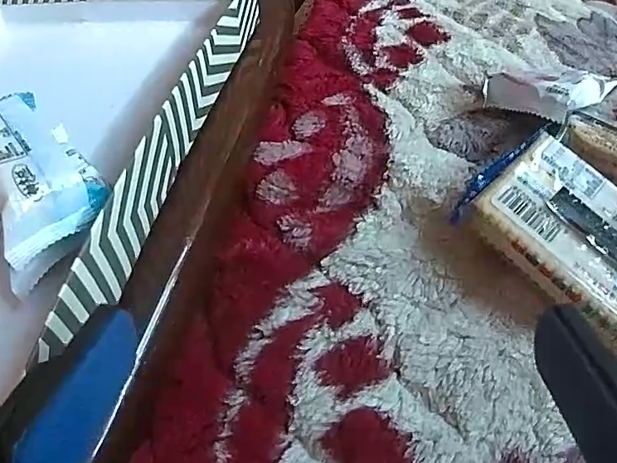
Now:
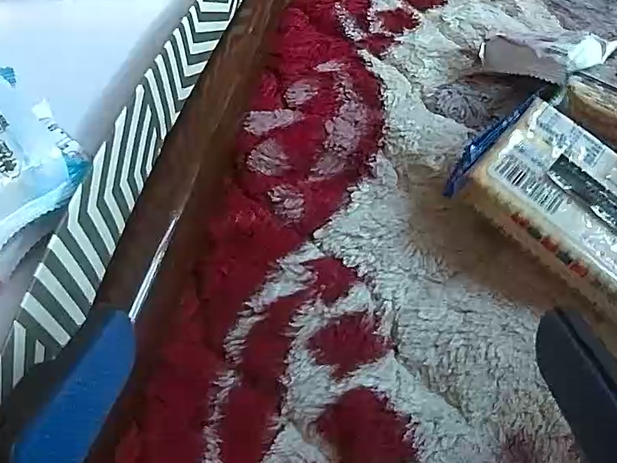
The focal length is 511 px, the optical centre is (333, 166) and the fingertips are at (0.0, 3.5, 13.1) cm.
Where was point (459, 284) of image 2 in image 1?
[458, 311]
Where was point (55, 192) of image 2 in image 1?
[75, 216]
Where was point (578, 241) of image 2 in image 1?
[572, 269]
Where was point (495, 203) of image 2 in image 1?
[497, 230]
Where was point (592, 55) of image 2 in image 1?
[591, 95]
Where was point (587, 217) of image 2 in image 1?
[583, 247]
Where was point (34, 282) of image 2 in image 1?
[57, 303]
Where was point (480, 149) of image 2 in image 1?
[487, 179]
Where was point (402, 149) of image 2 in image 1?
[406, 182]
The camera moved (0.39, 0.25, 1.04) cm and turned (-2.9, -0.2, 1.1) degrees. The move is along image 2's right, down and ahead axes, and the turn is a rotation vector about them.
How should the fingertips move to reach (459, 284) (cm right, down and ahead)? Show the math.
Same point in image 1: (458, 311)
Lens distortion: small
With the camera's turn undone = (458, 311) rotated by (2.9, 0.2, -1.1) degrees = (461, 281)
Disparity in y = 281 - 284 = -3 px, too small to triangulate
Estimated depth ~ 18.3 cm
Right of the camera ~ 4.7 cm
Down from the camera ~ 4.4 cm
From the fingertips = (right, down, depth) - fingertips = (4.7, 4.4, 18.3) - (0.0, 3.5, 13.1) = (4.7, 0.9, 5.2) cm
If I closed now, would that point be between the fingertips? no
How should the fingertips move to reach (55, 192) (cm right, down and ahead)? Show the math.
Same point in image 1: (75, 216)
Lens distortion: too large to triangulate
Estimated depth ~ 15.5 cm
Right of the camera ~ -9.5 cm
Down from the camera ~ 0.9 cm
From the fingertips = (right, down, depth) - fingertips = (-9.5, 0.9, 15.5) - (0.0, 3.5, 13.1) = (-9.5, -2.6, 2.4) cm
If I closed now, would that point be between the fingertips? no
